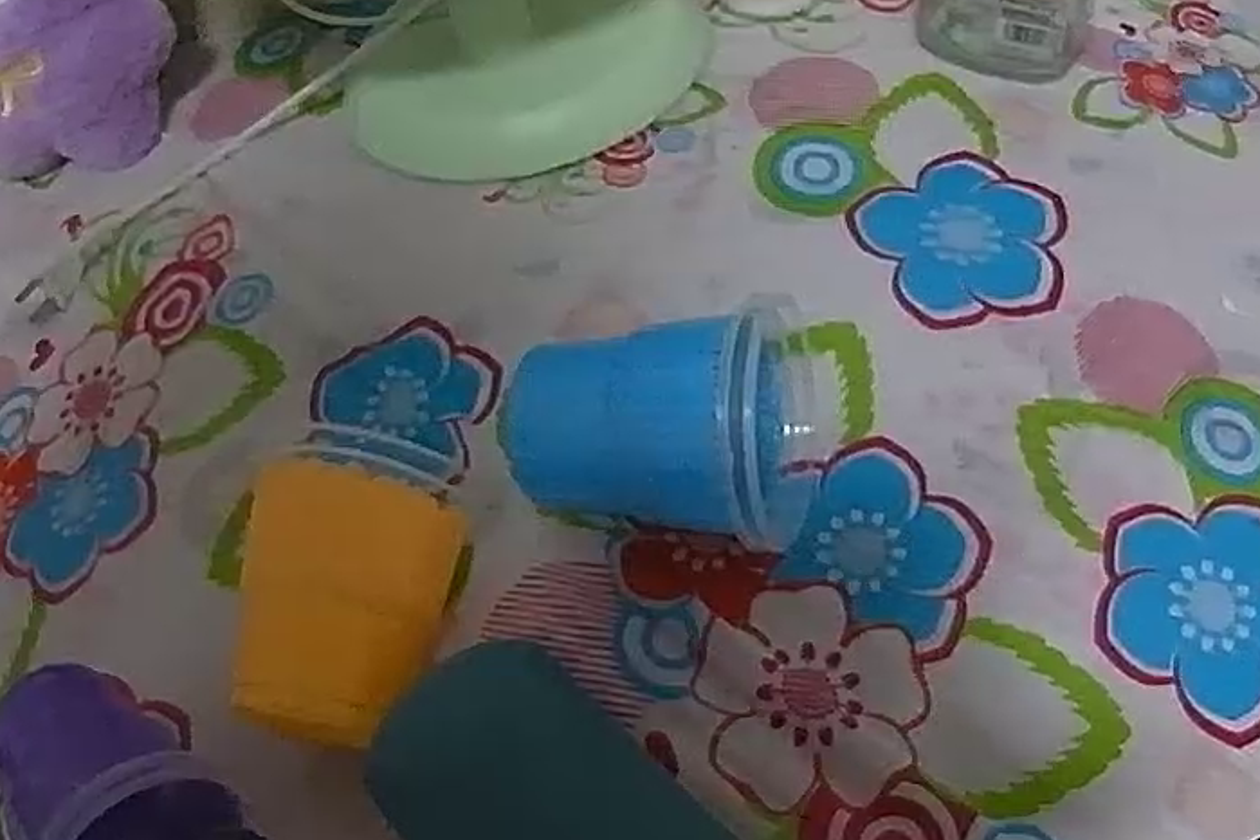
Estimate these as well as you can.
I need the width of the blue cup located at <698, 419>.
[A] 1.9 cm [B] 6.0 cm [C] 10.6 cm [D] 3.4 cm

B

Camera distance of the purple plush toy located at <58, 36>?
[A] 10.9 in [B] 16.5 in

B

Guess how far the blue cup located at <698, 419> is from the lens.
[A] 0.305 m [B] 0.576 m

A

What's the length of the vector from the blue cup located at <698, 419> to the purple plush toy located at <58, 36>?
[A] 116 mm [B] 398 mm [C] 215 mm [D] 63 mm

B

